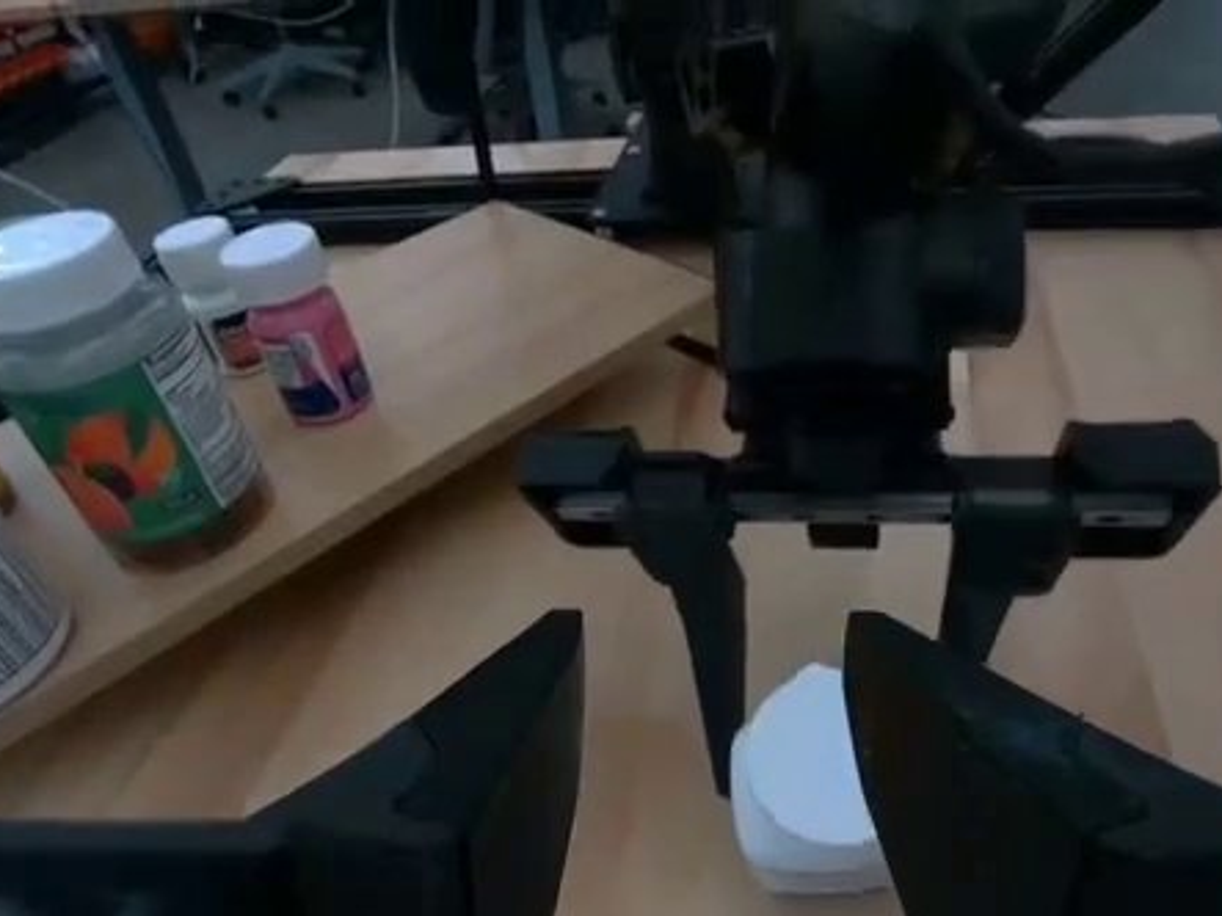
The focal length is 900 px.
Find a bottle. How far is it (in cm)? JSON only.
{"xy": [106, 373], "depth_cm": 27.0}
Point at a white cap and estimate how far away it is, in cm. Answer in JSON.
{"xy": [39, 274], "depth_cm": 25.4}
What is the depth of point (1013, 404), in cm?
42.1
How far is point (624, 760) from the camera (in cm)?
29.7
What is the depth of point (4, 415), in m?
0.496
